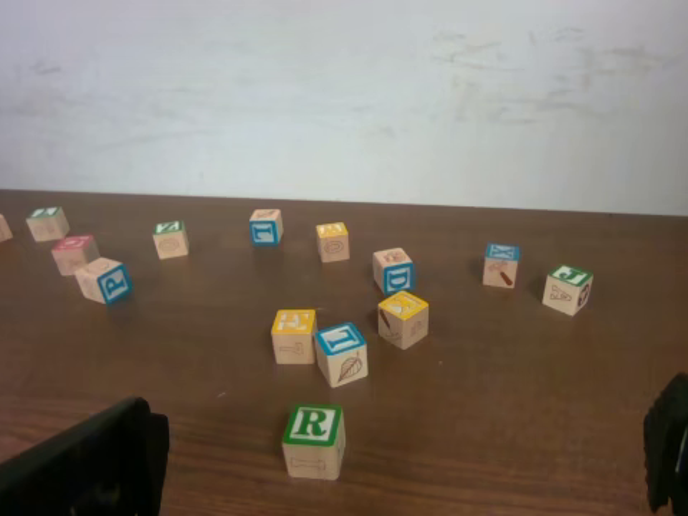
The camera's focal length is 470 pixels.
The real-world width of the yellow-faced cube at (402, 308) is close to 0.039 meters.
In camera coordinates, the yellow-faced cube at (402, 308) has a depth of 0.370 meters.
